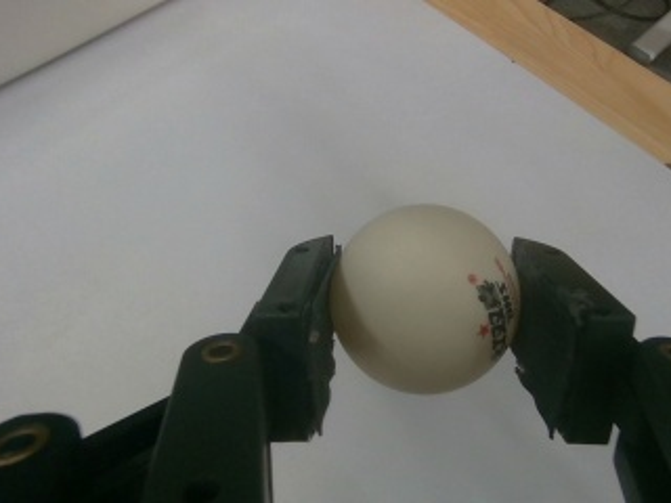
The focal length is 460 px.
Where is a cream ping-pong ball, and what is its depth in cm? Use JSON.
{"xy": [424, 286], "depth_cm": 7.7}
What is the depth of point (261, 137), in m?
0.296
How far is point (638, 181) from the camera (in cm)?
29.9
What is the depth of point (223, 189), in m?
0.278
